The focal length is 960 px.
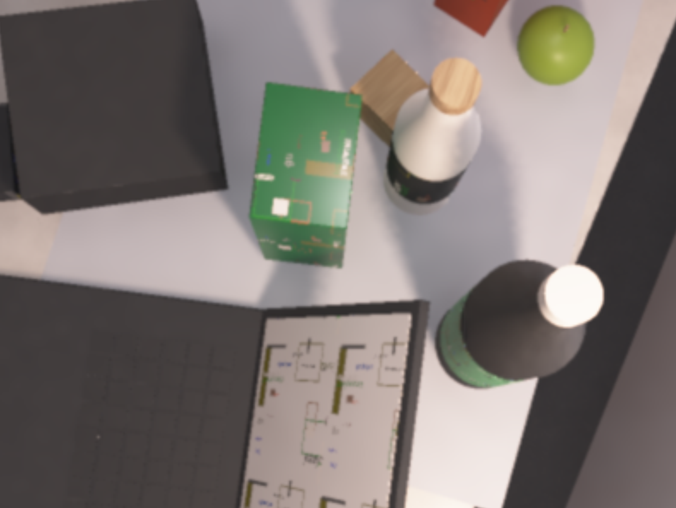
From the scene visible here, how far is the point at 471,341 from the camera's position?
60.2cm

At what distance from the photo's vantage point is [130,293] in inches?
30.52

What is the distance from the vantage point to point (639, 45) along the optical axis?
831mm

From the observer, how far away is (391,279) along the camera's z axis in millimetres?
792

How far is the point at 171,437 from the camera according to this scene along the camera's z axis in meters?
0.755

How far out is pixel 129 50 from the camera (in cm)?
76.2

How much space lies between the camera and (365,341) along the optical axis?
64.6 centimetres

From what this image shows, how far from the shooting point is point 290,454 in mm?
695

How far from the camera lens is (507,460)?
0.767 meters

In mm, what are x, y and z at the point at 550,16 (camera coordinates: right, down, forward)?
(170, -189, 776)
